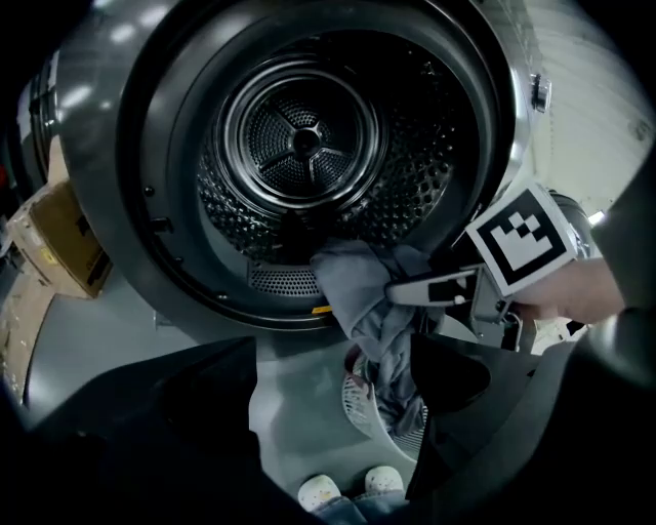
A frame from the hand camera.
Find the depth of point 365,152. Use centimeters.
Around 49.9 cm
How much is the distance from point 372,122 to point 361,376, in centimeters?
Around 70.0 cm
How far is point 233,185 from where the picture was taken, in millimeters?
Around 423 mm
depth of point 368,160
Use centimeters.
Around 51.6 cm
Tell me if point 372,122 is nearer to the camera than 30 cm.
No
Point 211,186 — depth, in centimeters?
Around 33.2 cm
